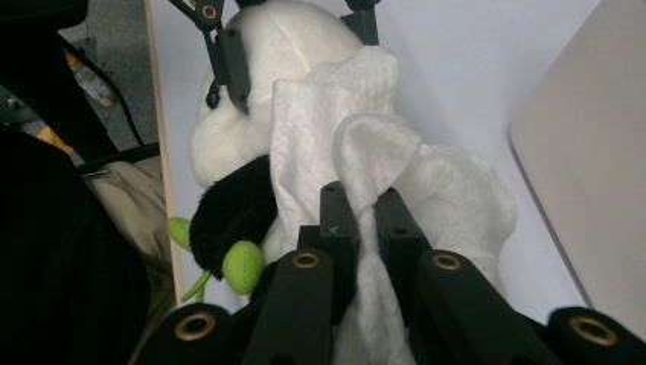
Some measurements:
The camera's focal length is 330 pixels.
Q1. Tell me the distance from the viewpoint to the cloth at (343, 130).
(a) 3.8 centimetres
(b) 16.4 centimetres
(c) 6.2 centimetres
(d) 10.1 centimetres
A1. (d) 10.1 centimetres

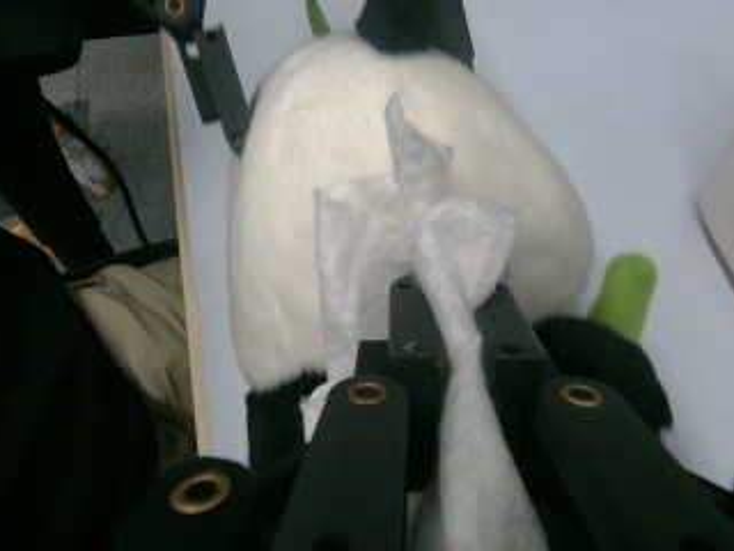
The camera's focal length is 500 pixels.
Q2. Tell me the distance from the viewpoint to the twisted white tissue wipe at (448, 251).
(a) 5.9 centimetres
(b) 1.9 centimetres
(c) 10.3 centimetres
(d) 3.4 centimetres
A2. (c) 10.3 centimetres

